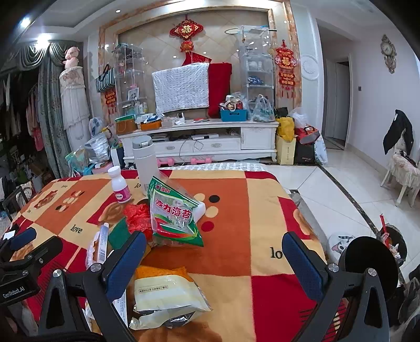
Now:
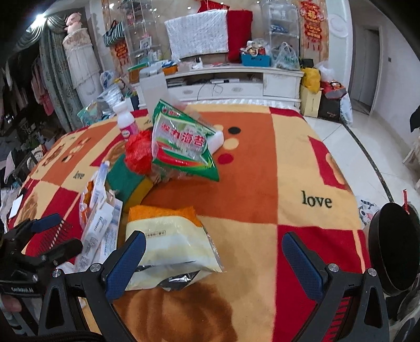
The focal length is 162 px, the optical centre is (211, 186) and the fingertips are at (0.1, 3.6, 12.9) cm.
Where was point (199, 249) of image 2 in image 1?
[193, 297]
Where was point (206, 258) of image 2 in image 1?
[199, 302]
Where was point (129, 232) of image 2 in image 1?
[138, 287]
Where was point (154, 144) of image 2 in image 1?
[153, 219]
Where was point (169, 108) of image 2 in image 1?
[161, 185]
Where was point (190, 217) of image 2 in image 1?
[184, 275]
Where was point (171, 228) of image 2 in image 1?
[171, 283]
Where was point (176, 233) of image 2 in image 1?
[174, 287]
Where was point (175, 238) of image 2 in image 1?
[174, 290]
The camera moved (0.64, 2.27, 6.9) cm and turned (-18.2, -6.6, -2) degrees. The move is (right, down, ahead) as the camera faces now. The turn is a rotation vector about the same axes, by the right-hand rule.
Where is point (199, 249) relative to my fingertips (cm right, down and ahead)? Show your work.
Same point in image 1: (193, 297)
Lens distortion: too large to triangulate
Depth by eye ≈ 14.3 cm
Right of the camera ≈ -1.1 cm
Down from the camera ≈ 5.9 cm
From the fingertips = (right, down, depth) − fingertips = (-1.1, 5.9, 14.3) − (0.1, 3.6, 12.9) = (-1.2, 2.3, 1.4) cm
Between the fingers? no
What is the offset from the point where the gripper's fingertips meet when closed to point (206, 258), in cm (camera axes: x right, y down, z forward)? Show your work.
Same point in image 1: (199, 302)
Lens distortion: too large to triangulate
Depth by eye ≈ 13.7 cm
Right of the camera ≈ -0.4 cm
Down from the camera ≈ 6.5 cm
From the fingertips = (right, down, depth) − fingertips = (-0.4, 6.5, 13.7) − (0.1, 3.6, 12.9) = (-0.5, 2.9, 0.8) cm
Between the fingers? no
